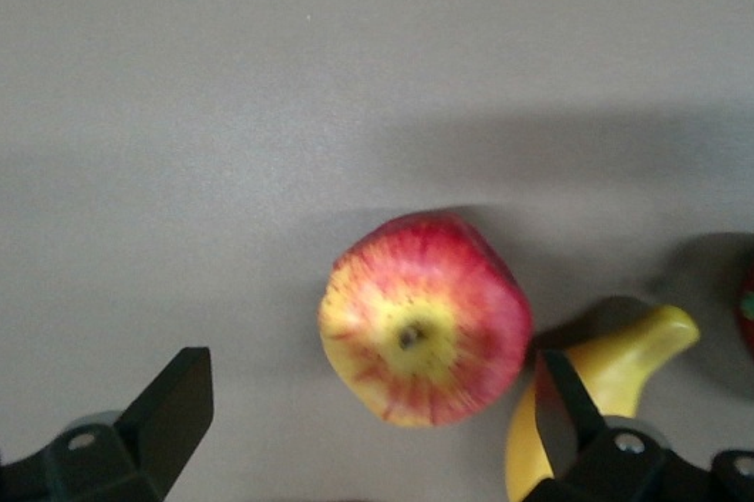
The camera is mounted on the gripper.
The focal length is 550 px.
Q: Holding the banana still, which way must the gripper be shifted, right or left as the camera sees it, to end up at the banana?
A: right
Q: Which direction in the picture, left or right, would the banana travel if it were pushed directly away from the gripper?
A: right
